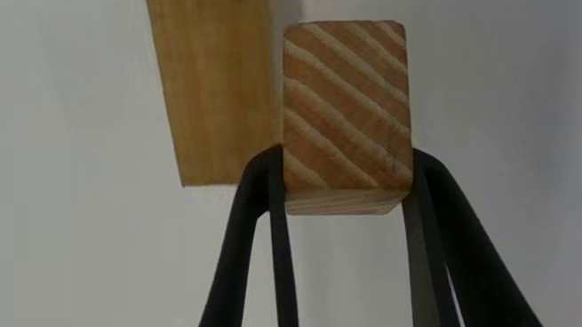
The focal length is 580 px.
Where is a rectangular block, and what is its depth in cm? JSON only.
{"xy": [347, 146], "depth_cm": 10.8}
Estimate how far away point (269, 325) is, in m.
0.241
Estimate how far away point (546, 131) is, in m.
0.192
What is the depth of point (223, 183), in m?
0.161
